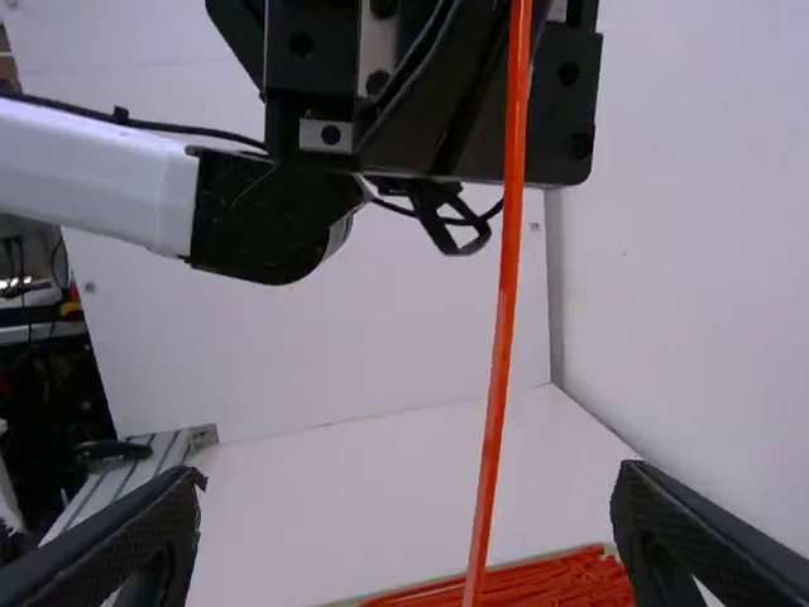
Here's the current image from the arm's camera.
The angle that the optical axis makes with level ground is 15 deg.
